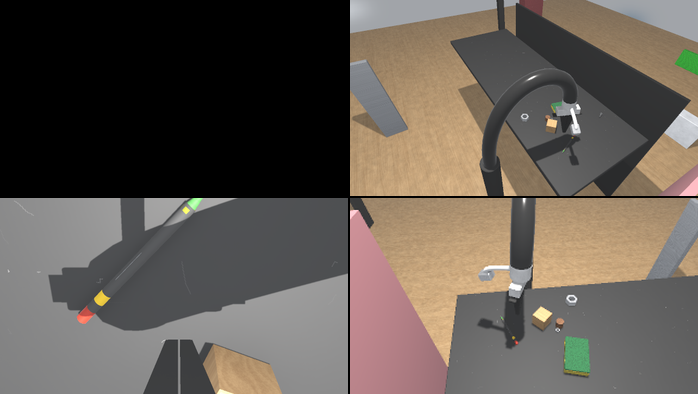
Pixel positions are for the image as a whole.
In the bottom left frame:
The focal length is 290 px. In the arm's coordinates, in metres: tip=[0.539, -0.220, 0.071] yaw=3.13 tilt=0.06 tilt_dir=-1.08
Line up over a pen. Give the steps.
Pen: at (141, 257)
Spot straight below the gripper: (181, 290)
Gap right in the image ≈ -0.026 m
Gap up in the image ≈ 0.029 m
Image right, in the arm's axes = (cos(yaw), sin(yaw)) = (cos(3.13), sin(3.13)) = (-1.000, 0.012)
Image up, in the arm's axes = (-sin(yaw), cos(yaw)) = (-0.012, -1.000)
Move = gap right * image right + gap up * image up = -0.026 * (-1.000, 0.012) + 0.029 * (-0.012, -1.000) = (0.026, -0.029) m
Target = tip + move = (0.539, -0.220) + (0.026, -0.029) = (0.565, -0.249) m
Length of the move = sqrt(0.026^2 + (-0.029)^2) = 0.039 m
Lined up before moving (within 0.02 m)? 0.039 >= 0.02, so no
